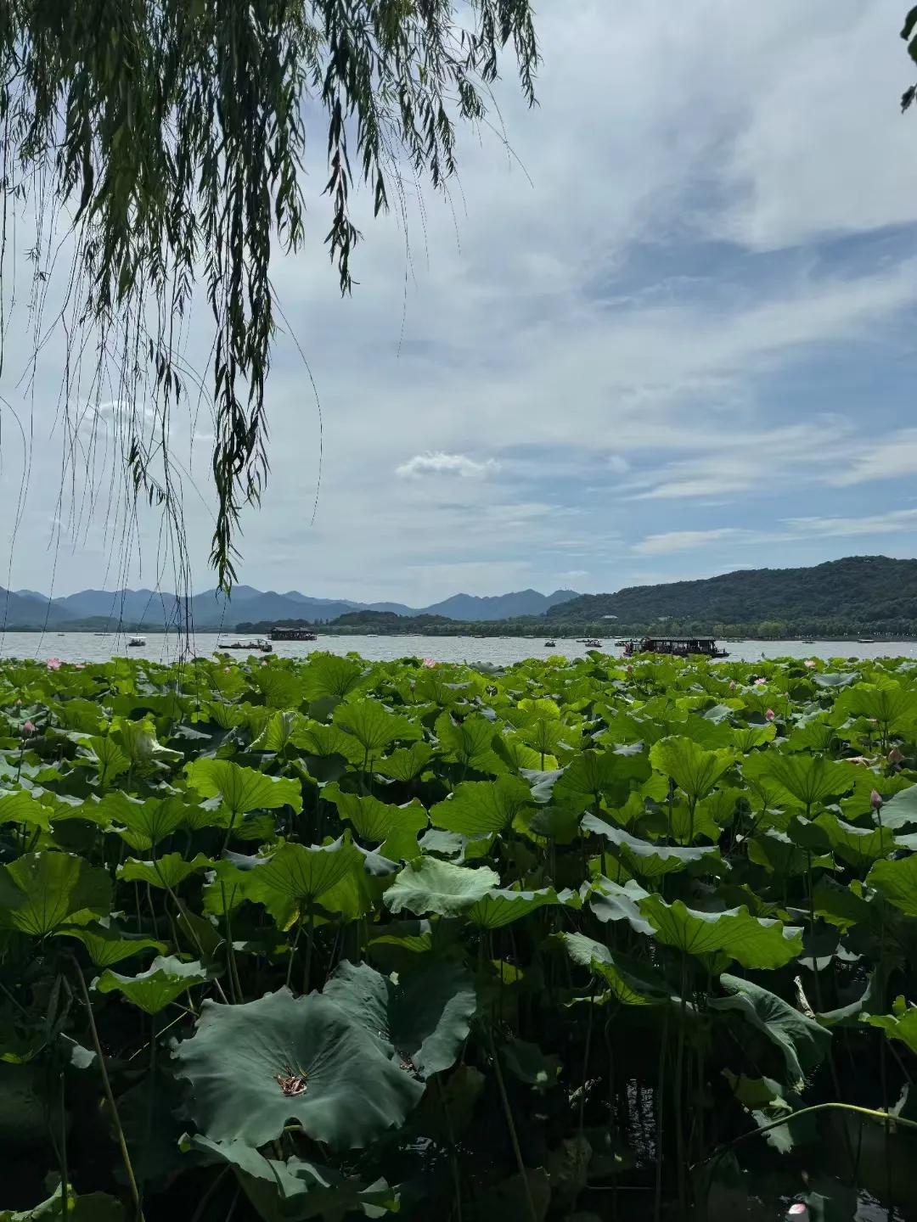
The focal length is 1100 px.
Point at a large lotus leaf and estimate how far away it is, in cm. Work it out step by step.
Location: (292, 1074)
Edge pixels: (175, 1055), (419, 1094)
Apparent size = sqrt((419 - 175)**2 + (1094 - 1055)**2) = 247 px
Real size ~ 52.0 cm
Depth = focal length * real size / apparent size = 1100 * 52.0 / 247 = 231.6 cm
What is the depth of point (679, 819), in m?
2.625
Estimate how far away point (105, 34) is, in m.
2.583
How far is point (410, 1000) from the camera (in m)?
2.394
